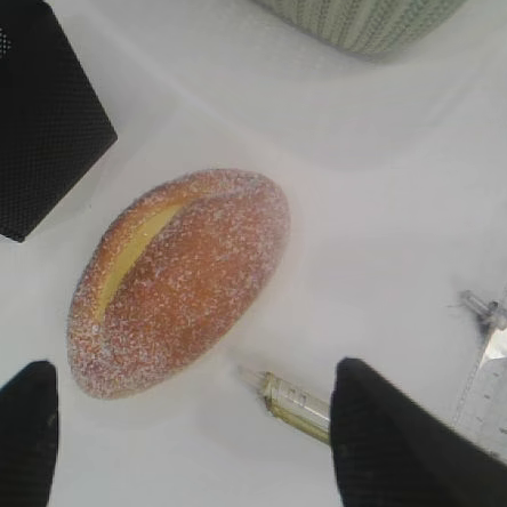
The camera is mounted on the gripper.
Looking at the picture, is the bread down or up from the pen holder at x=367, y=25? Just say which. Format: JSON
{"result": "down"}
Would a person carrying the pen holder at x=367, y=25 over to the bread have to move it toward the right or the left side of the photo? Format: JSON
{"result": "left"}
